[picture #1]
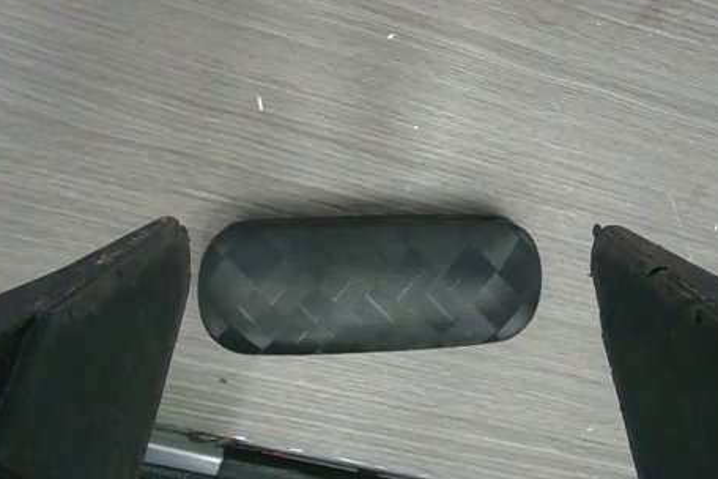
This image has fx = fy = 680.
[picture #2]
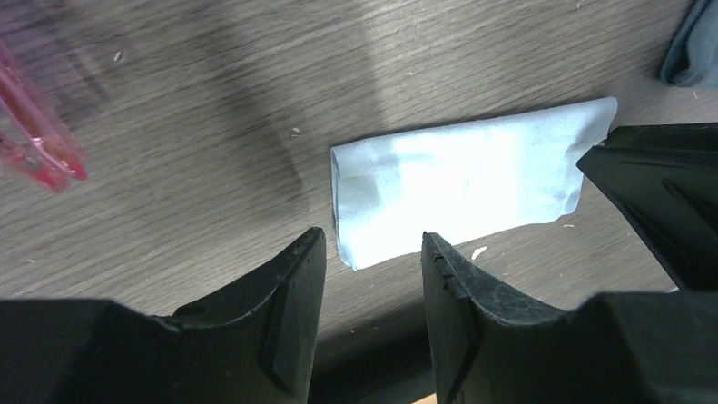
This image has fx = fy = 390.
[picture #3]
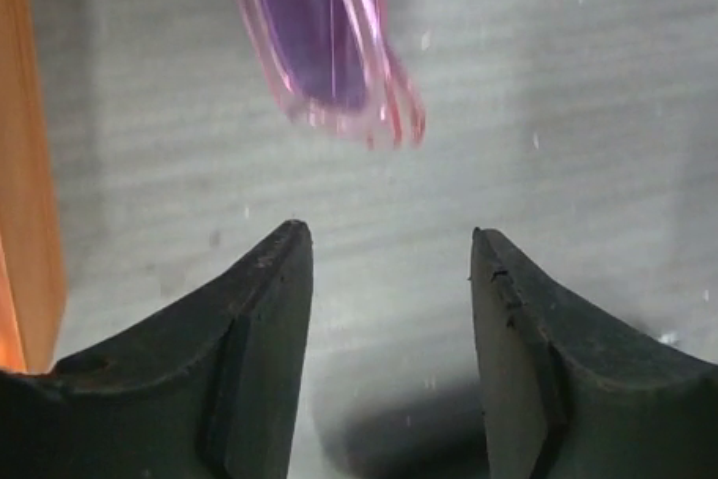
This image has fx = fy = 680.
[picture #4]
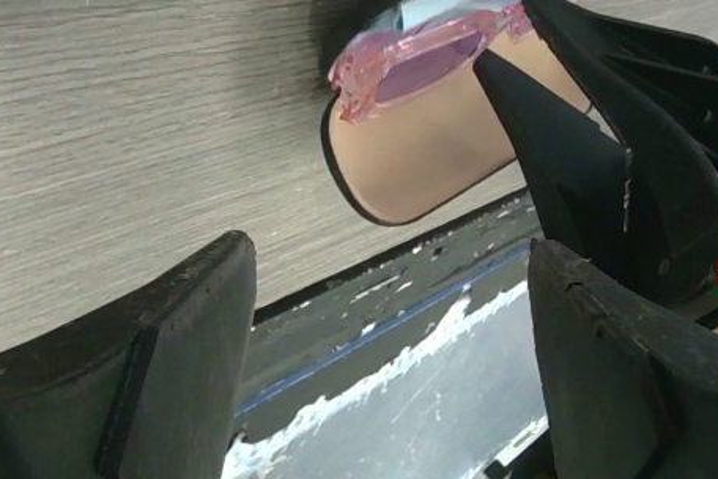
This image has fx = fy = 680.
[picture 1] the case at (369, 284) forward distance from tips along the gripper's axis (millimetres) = 69
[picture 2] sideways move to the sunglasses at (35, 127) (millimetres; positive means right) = -91
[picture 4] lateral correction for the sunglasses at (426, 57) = right
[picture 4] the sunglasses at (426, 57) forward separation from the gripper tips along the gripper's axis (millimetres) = 118
